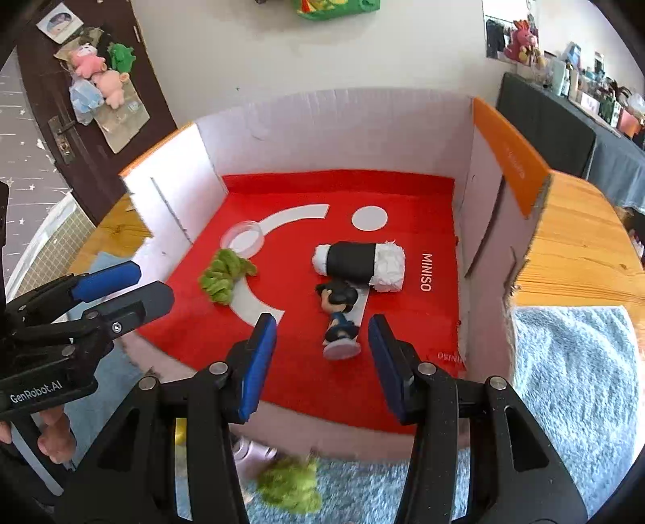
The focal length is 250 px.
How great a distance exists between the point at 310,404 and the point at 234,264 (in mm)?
109

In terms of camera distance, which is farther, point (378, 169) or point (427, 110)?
point (378, 169)

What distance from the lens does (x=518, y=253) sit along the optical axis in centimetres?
8.2

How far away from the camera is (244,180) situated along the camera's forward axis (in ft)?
0.821

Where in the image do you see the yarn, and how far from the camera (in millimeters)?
(224, 278), 165 millimeters

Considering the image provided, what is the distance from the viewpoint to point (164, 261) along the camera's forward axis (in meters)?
0.200

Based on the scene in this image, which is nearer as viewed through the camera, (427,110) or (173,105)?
(427,110)

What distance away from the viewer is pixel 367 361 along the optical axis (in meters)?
0.128

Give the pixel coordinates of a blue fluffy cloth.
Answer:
[572, 383]

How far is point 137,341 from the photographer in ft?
0.488

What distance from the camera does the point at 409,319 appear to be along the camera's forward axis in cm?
14.1

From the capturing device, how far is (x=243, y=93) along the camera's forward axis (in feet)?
3.180

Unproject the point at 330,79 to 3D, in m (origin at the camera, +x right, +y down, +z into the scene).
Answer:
(0.044, -0.772, 0.871)

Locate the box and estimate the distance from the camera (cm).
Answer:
[342, 129], 18.4 cm

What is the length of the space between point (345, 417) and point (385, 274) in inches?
3.34

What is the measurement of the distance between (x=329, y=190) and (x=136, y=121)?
4.261 feet

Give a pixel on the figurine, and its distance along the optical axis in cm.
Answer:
(340, 319), 13.3 cm

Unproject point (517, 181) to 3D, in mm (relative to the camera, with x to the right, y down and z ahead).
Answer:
(80, -31, 74)

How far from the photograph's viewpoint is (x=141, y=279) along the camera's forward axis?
0.175 metres

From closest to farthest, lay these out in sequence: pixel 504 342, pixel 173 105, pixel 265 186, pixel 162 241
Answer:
pixel 504 342 < pixel 162 241 < pixel 265 186 < pixel 173 105

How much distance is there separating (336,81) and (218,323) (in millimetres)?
1088
